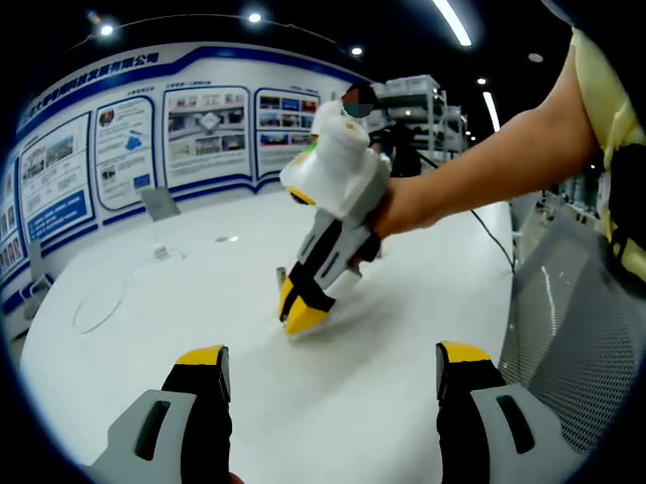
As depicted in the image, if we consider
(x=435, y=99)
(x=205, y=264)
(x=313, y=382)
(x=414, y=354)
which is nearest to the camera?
(x=313, y=382)

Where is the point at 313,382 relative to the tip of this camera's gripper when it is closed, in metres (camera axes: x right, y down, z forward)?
(-0.017, 0.065, 0.052)

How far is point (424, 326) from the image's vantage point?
22.7 centimetres

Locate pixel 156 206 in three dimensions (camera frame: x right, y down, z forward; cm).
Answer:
(-113.1, -27.7, 105.5)

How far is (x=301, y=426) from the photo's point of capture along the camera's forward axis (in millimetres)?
126

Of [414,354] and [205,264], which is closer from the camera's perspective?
[414,354]

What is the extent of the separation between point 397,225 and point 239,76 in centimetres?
258.7

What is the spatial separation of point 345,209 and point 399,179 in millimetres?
72

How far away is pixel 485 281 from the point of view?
0.30 m

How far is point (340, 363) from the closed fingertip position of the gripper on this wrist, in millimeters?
92

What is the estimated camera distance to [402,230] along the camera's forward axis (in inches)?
7.26

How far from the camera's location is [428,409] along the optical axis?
129 mm

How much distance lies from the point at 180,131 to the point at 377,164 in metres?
2.26

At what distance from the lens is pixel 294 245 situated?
0.46 meters

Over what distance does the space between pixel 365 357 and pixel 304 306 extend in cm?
8.3

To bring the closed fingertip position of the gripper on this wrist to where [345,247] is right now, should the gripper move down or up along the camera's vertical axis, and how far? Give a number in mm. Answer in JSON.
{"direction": "up", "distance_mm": 59}

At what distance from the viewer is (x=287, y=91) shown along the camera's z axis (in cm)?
208.8

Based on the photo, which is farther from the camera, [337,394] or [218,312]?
[218,312]

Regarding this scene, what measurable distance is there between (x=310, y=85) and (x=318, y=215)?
296.0 cm

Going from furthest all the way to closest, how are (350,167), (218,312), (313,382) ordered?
(218,312), (313,382), (350,167)

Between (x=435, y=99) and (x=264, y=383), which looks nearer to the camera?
(x=264, y=383)

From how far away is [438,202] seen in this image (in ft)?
0.58

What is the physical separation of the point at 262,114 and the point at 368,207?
2.51 meters

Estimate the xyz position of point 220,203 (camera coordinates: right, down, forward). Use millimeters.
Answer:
(-1168, -487, 2070)

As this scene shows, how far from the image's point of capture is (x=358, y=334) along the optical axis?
22.5cm

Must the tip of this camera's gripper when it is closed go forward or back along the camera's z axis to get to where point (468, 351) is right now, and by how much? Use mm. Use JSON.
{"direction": "back", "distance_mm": 34}

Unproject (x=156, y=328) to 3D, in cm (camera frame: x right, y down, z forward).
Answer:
(-23.6, 11.0, 20.8)
